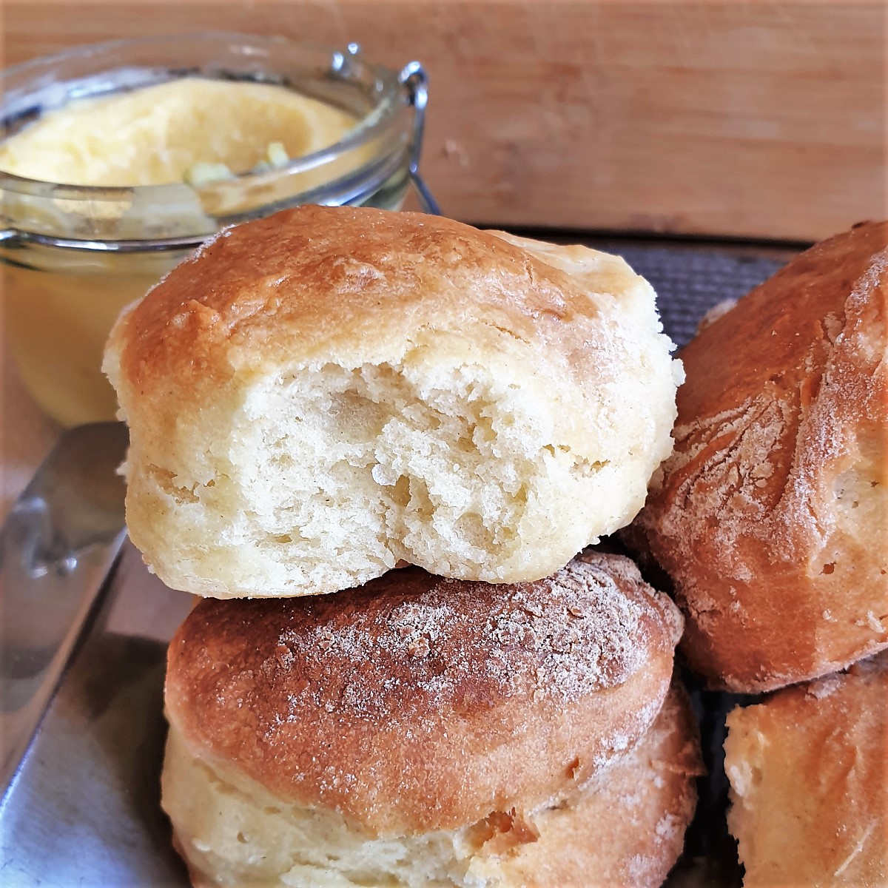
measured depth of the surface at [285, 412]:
5.8 inches
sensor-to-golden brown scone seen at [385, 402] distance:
6.0 inches
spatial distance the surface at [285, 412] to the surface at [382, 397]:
0.5 inches
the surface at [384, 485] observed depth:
6.2 inches
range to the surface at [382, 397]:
5.9 inches
